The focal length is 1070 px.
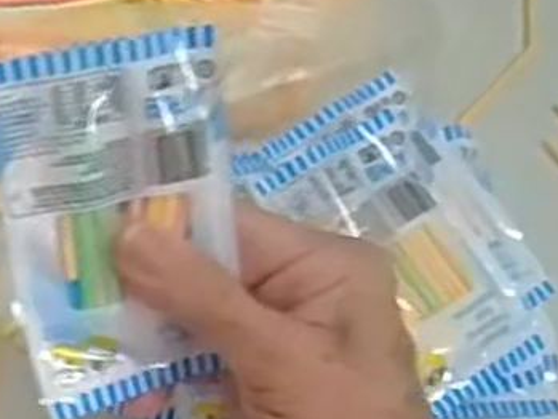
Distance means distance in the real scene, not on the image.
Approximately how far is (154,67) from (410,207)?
154 millimetres

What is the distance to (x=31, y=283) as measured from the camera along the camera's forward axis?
29.4 cm

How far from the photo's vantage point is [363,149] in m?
0.414

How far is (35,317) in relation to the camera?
0.975 feet

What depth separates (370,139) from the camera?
415 millimetres

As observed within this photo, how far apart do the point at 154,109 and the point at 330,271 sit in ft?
0.219

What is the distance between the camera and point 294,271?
307 mm

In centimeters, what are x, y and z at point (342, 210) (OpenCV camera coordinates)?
(2.1, 0.1, 39.5)

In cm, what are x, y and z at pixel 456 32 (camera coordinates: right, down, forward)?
(7.6, -7.8, 51.3)

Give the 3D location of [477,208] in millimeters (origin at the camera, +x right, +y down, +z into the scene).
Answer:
(71, 1, 426)

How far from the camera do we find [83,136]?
0.284 metres

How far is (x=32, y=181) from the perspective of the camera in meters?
0.286

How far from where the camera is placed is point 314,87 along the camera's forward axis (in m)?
0.457

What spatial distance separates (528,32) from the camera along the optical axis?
1.722 ft
